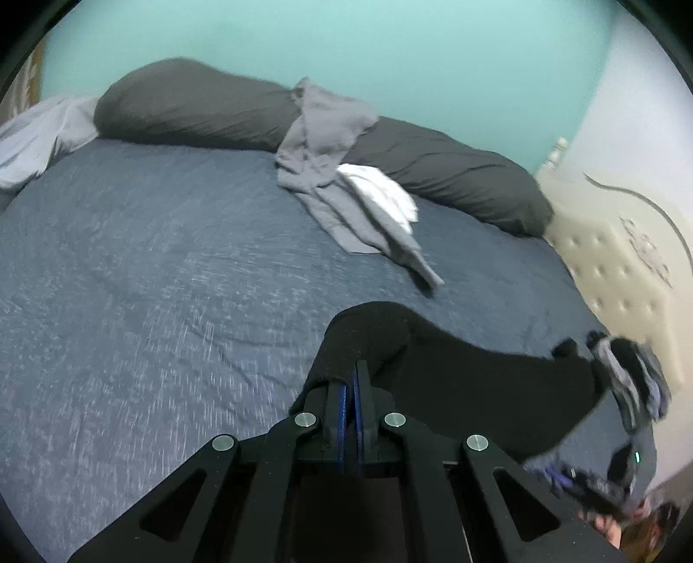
[INFO] camera range to the grey garment at pixel (328, 173): 60.8 cm.
[INFO] estimated depth of point (288, 291): 35.6 cm.
[INFO] the white cloth at pixel (381, 195) distance from lens: 59.9 cm.
[INFO] range to point (118, 283): 24.7 cm.
[INFO] the long dark pillows at pixel (195, 103) depth value: 47.3 cm.
[INFO] point (522, 254) range from camera: 86.3 cm.
[INFO] estimated 3D distance, the grey garment at pixel (328, 173) to the long dark pillows at pixel (195, 103): 42.8 cm.
[INFO] camera depth of point (189, 348): 24.3 cm.
